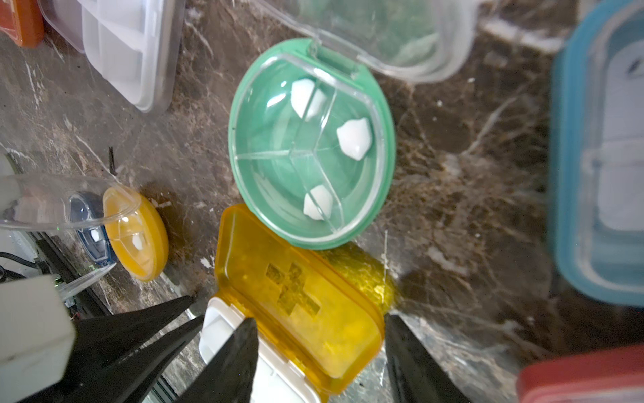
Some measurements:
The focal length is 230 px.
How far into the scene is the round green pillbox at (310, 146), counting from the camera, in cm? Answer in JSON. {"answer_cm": 9.8}
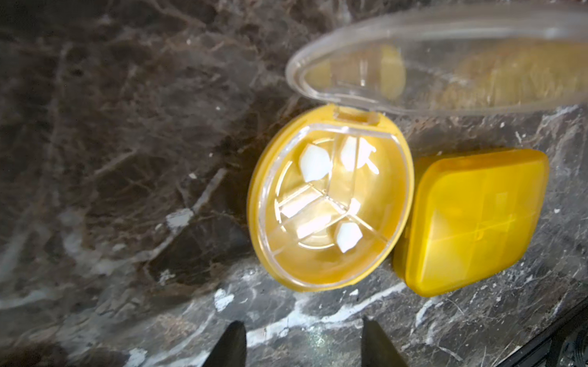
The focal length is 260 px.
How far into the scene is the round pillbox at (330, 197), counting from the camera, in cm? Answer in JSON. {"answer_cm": 11.0}
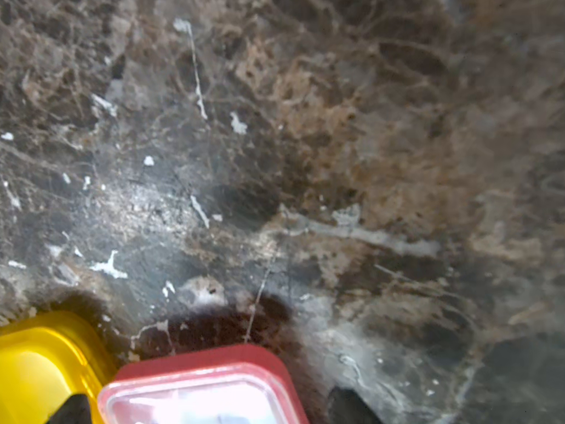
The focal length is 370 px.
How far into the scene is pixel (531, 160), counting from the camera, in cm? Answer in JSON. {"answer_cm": 9.6}
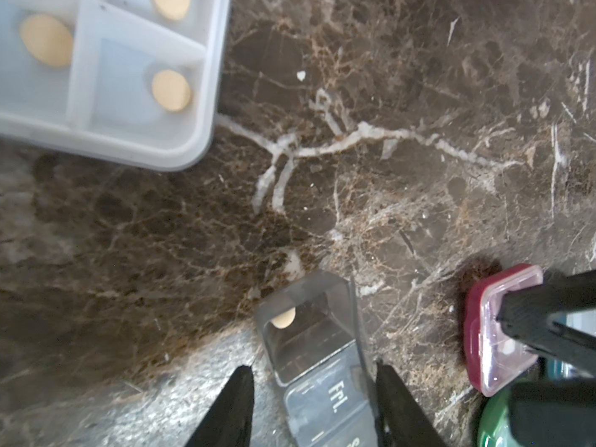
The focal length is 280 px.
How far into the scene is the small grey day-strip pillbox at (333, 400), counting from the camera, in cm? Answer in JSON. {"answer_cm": 11.2}
